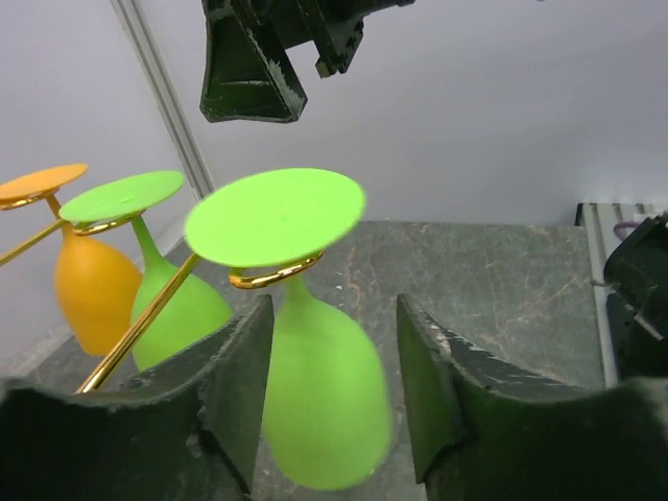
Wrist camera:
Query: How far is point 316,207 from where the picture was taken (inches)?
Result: 6.7
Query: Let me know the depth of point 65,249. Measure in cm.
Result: 36.8
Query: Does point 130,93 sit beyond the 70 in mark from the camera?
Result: no
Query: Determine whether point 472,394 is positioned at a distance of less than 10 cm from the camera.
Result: yes
